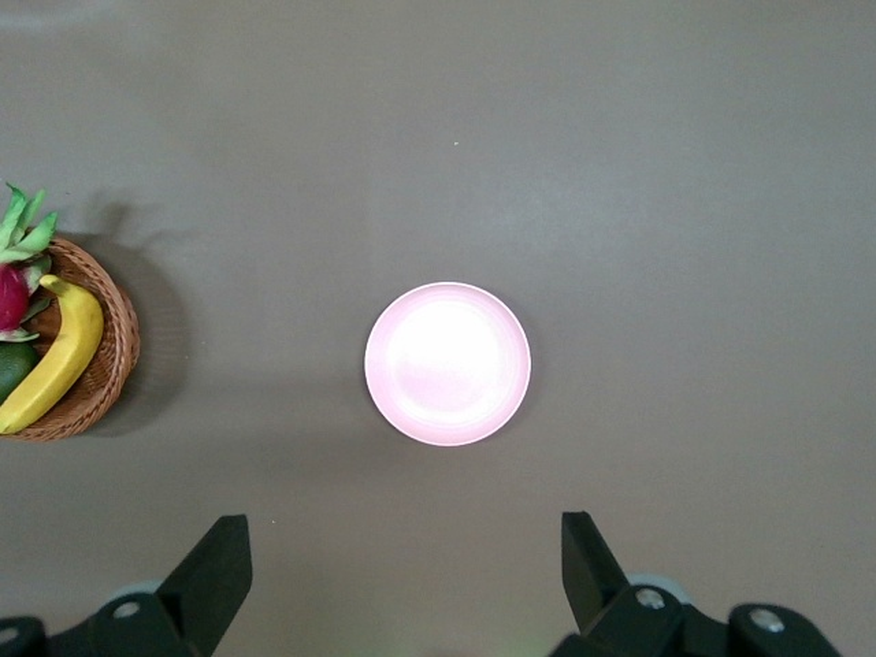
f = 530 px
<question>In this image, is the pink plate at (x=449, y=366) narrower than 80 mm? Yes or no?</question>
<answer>No.</answer>
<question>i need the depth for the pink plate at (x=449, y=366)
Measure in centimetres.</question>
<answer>I'd estimate 65 cm.</answer>
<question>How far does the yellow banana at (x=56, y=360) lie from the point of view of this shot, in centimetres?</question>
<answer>It's about 61 cm away.</answer>
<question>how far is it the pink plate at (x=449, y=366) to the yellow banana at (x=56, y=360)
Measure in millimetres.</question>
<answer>roughly 457 mm</answer>
